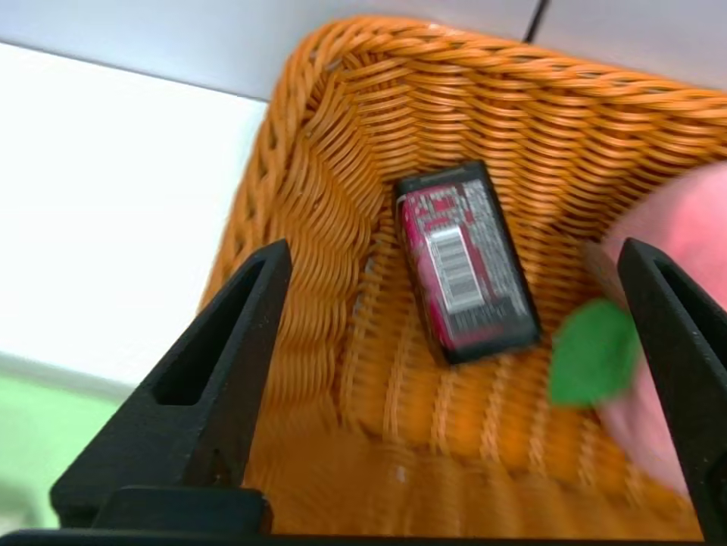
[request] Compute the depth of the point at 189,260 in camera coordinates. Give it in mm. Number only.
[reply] 276
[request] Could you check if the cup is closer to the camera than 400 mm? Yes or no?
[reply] Not found
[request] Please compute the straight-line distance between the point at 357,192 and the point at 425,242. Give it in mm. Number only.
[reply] 49
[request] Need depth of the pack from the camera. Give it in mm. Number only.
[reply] 201
